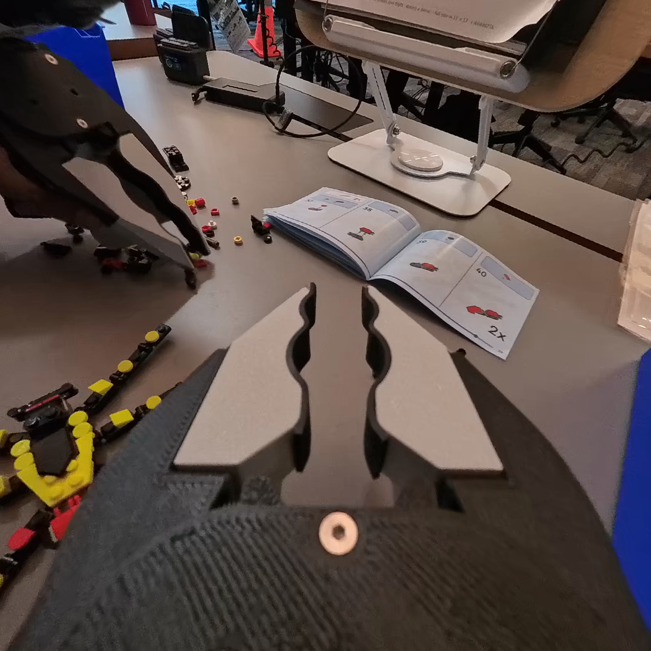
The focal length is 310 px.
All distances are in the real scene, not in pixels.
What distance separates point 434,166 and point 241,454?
452 millimetres

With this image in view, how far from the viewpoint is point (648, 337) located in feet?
0.833

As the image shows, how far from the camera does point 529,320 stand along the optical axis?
262 mm

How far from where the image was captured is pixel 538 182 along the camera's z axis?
42.7 centimetres

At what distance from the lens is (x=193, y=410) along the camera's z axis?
0.077m

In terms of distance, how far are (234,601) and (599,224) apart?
0.498 m

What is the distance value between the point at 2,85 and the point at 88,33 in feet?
1.242

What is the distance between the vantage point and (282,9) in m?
1.794

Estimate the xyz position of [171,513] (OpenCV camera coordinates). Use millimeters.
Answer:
(-27, 33, 58)

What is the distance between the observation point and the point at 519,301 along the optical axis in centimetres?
27.4

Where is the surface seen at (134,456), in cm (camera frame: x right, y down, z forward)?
(-3.9, 2.7, 6.8)

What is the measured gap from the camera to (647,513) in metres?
0.148

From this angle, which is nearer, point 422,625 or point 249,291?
point 422,625

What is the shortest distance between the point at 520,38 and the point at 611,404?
0.943ft

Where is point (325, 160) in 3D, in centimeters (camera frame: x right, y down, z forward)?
(0.1, -23.1, 42.9)

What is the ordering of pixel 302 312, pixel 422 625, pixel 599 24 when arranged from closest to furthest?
1. pixel 422 625
2. pixel 302 312
3. pixel 599 24

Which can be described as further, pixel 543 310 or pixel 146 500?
pixel 543 310

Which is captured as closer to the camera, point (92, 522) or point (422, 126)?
point (92, 522)

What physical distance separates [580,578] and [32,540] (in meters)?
0.210

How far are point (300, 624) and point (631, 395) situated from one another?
0.288 meters

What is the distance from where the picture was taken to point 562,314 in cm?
26.8

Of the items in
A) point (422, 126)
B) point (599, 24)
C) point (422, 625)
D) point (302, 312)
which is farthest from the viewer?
point (422, 126)

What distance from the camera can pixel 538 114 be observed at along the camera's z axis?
71.39 inches
